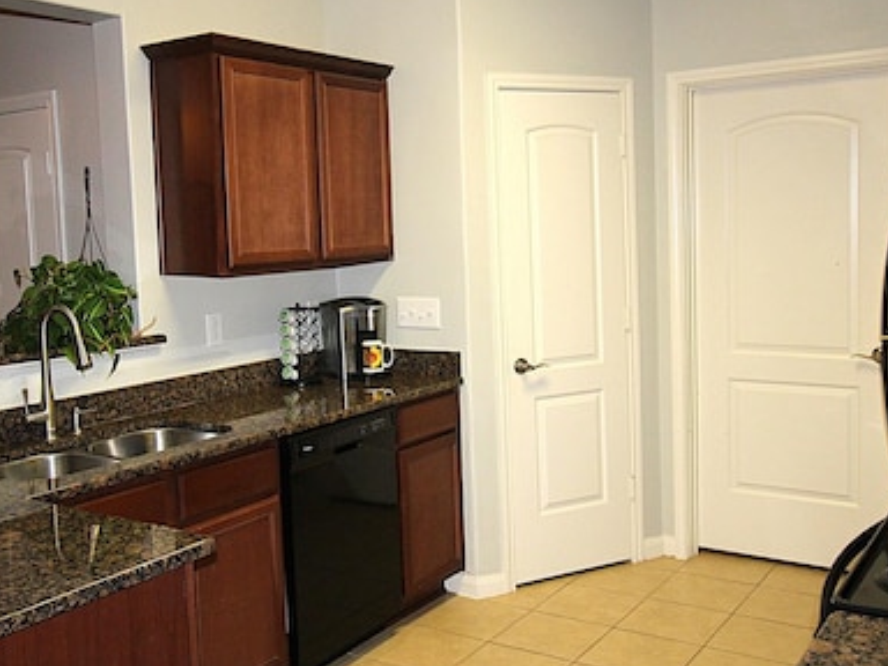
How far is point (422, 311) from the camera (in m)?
4.105
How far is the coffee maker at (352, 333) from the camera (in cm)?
403.5
